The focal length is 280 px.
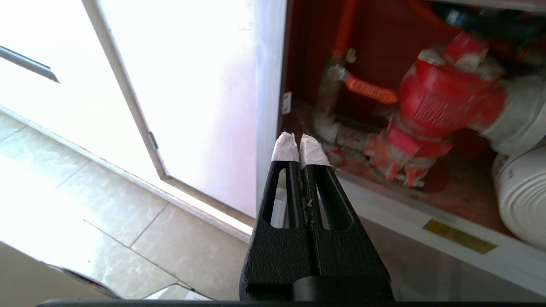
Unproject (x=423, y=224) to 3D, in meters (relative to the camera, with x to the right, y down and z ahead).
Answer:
(0.239, 0.112, 0.434)

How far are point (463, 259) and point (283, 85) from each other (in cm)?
40.4

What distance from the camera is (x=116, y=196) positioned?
1.520 m

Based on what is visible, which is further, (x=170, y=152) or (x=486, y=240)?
(x=170, y=152)

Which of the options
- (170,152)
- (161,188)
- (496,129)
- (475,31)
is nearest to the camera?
(475,31)

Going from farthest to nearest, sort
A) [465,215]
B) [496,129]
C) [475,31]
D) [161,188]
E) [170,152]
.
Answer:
[161,188]
[170,152]
[465,215]
[496,129]
[475,31]

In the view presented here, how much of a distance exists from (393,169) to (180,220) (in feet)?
4.105

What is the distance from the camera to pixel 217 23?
2.071ft

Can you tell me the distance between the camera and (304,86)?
0.569m

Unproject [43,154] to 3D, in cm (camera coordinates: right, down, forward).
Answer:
(-139.7, 1.0, 169.3)

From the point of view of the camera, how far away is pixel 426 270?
0.516m

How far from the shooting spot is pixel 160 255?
1.323 metres

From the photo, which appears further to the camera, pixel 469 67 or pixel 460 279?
pixel 460 279

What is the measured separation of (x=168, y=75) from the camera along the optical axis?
844 mm

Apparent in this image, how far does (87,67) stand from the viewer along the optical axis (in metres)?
0.983

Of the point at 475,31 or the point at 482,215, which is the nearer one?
the point at 475,31

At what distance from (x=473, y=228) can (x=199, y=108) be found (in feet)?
2.484

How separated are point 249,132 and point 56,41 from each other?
76.2cm

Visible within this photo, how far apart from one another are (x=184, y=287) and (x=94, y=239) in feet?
1.724

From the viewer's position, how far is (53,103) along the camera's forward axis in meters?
1.389

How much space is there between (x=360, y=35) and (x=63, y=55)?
106.8 cm

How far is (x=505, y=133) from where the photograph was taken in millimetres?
337

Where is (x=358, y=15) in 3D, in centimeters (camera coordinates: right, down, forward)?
(13.6, -21.8, 43.6)
